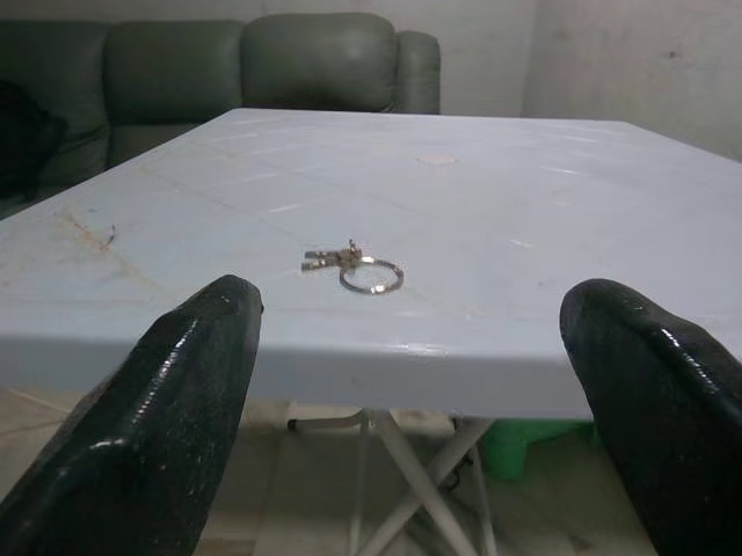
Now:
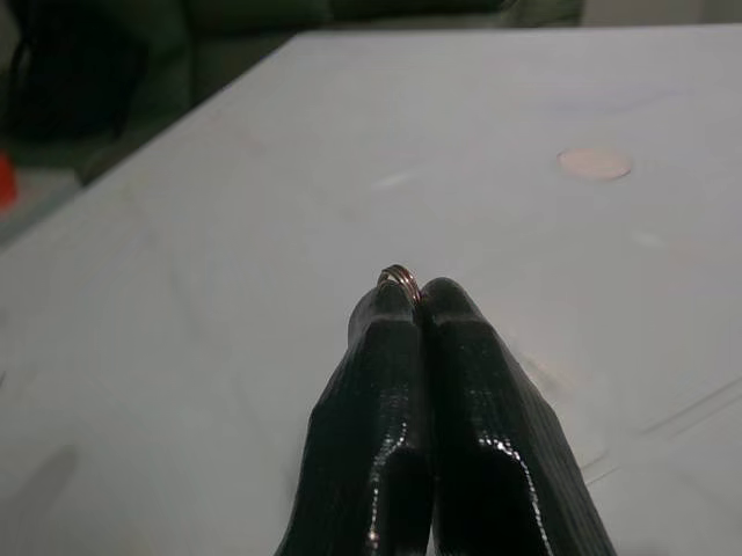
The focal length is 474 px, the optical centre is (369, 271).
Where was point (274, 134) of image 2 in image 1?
[238, 152]
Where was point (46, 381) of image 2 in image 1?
[147, 228]
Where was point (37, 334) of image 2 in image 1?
[124, 217]
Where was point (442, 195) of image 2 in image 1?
[359, 169]
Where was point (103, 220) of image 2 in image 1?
[132, 183]
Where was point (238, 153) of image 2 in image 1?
[216, 159]
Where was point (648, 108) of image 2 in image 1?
[468, 144]
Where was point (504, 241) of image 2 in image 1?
[397, 180]
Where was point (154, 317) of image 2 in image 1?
[203, 207]
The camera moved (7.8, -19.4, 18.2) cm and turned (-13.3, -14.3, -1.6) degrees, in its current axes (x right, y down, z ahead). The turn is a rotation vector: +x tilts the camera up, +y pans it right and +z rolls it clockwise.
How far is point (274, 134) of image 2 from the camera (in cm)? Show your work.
Same point in image 1: (238, 152)
Lens distortion: small
With the camera's turn undone = (238, 152) rotated by (13.3, 14.3, 1.6) degrees = (359, 30)
Parallax in y = 30 - 134 = -104 px
Pixels from centre = 30 - 271 = -241 px
Depth = (focal length * move down - pixels from centre * move ahead) / parallax = (474 * (-19.4) - (-241) * 18.2) / (-104) = (-9195.6 - (-4386.2)) / (-104) = -4809.4 / (-104) = 46.2 cm
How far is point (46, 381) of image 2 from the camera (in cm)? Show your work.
Same point in image 1: (147, 228)
Lens distortion: small
With the camera's turn undone = (147, 228) rotated by (13.3, 14.3, 1.6) degrees = (275, 116)
Parallax in y = 116 - 381 = -265 px
Pixels from centre = 116 - 271 = -155 px
Depth = (focal length * move down - pixels from centre * move ahead) / parallax = (474 * (-19.4) - (-155) * 18.2) / (-265) = (-9195.6 - (-2821)) / (-265) = -6374.6 / (-265) = 24.1 cm
